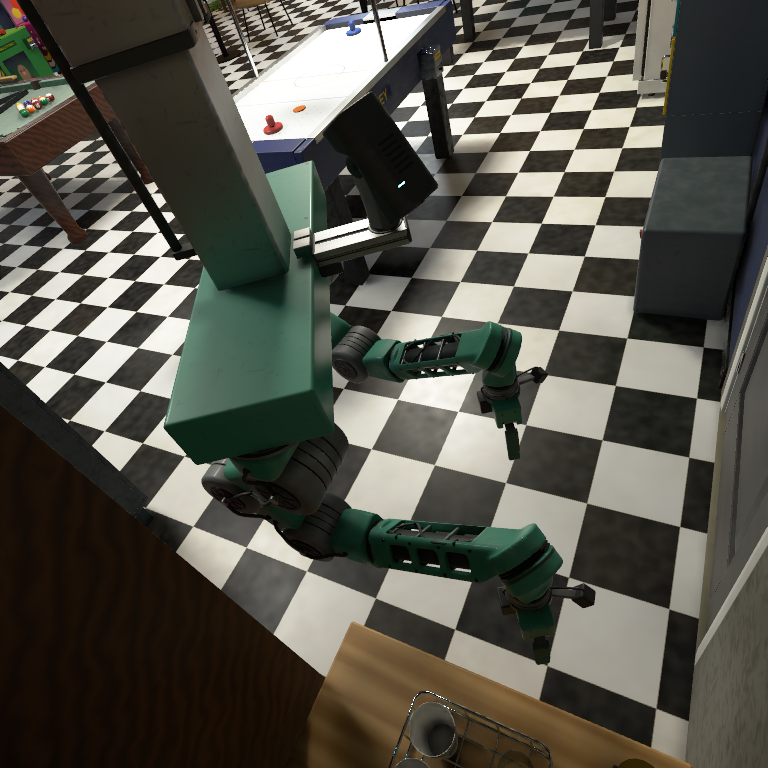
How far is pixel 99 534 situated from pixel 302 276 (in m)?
0.409

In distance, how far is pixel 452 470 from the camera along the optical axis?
1921 mm

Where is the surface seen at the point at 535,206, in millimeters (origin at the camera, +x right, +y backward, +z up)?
(816, -2896, 956)

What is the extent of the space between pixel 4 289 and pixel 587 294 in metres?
3.884

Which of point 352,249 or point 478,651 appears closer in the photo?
point 352,249

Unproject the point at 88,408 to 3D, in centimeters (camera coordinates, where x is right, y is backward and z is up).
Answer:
(-146.9, -267.2, -12.2)

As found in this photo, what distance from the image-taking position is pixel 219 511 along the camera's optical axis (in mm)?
2051

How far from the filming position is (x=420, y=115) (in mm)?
4074

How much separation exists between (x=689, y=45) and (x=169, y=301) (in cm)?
280.3

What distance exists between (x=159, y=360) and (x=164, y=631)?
2.264m

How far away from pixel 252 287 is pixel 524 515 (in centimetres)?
130.5

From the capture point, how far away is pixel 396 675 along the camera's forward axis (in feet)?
3.652

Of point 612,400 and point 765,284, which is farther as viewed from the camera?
point 612,400

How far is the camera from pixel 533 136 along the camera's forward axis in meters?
3.422

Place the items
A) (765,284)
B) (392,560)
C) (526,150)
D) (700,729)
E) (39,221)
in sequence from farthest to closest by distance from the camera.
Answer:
(39,221) → (526,150) → (765,284) → (700,729) → (392,560)

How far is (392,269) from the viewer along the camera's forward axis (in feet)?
9.285

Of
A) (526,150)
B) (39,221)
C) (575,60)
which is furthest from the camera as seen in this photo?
(39,221)

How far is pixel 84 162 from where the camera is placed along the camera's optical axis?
17.398 feet

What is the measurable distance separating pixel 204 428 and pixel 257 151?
1919 millimetres

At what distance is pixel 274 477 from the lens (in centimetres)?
67.7

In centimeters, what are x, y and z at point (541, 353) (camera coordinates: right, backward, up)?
(64.1, -218.7, 12.4)

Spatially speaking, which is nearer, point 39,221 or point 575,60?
point 575,60

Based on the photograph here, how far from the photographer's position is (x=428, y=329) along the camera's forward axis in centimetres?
244.9
